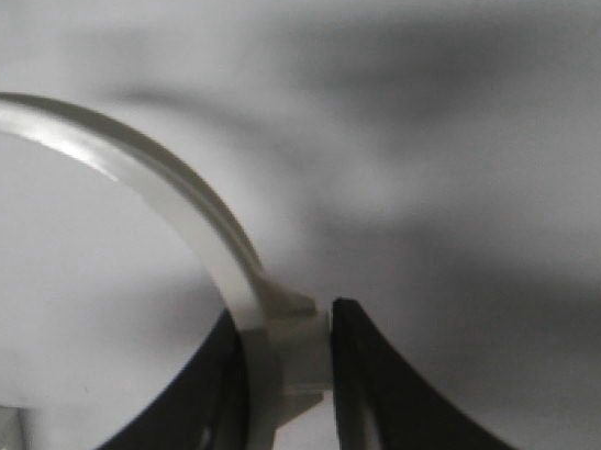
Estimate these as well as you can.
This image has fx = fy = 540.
Question: is the spot at (233, 426) closer than 3 centimeters to the camera
A: Yes B: No
Answer: B

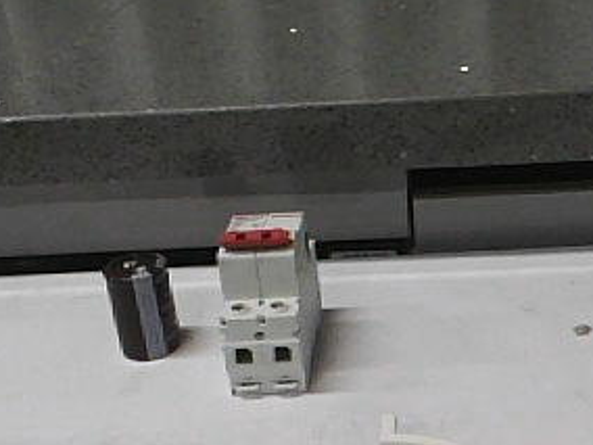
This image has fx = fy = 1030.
Question: is the spot at (21, 395) closer than 100 centimeters to the camera
A: Yes B: No
Answer: A

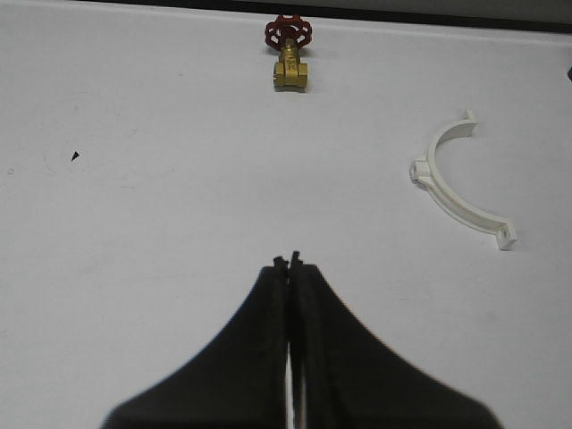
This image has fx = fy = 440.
Question: is the spot at (299, 77) closer than 100 centimeters to the camera
A: No B: Yes
Answer: B

